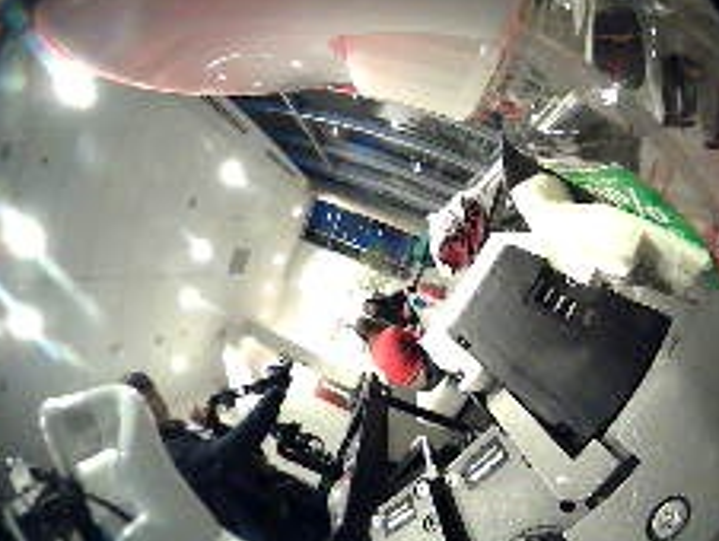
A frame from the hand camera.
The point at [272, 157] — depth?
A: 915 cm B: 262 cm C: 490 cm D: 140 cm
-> C
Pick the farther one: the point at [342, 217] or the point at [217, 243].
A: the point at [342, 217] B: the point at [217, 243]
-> A
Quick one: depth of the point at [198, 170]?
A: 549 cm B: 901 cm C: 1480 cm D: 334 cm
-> D
